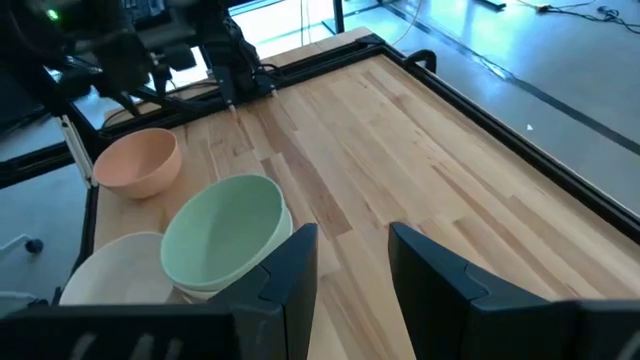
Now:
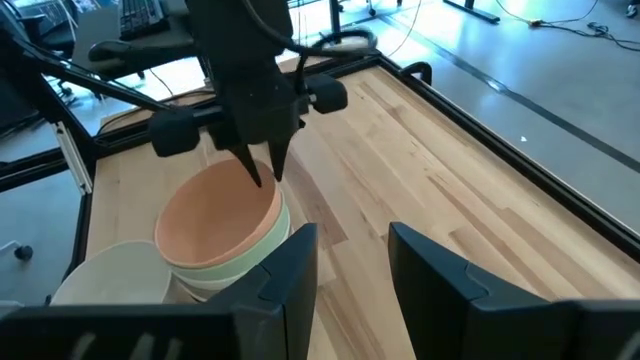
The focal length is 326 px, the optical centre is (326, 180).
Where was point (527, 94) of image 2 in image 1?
[534, 82]
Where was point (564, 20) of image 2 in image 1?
[573, 5]
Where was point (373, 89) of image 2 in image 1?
[376, 78]
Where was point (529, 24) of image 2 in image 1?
[536, 9]
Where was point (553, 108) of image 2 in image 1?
[560, 95]
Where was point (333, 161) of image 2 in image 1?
[336, 151]
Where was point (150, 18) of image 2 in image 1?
[151, 10]
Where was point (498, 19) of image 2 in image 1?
[504, 5]
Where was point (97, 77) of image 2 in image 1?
[100, 70]
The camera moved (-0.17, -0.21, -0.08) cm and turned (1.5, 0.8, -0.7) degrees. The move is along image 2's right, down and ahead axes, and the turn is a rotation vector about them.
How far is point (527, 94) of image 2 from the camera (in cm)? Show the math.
In image 1: (534, 82)
Lens distortion: small
With the camera's turn undone = (534, 82) rotated by (-1.5, -0.8, 0.7) degrees = (527, 95)
Parallax in y = 95 - 94 = 1 px, too small to triangulate
Depth by eye ≈ 218.0 cm
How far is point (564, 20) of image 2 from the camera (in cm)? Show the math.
In image 1: (573, 5)
Lens distortion: small
With the camera's turn undone = (573, 5) rotated by (-1.5, -0.8, 0.7) degrees = (565, 20)
Parallax in x = 565 - 564 = 1 px, too small to triangulate
Depth by eye ≈ 280.4 cm
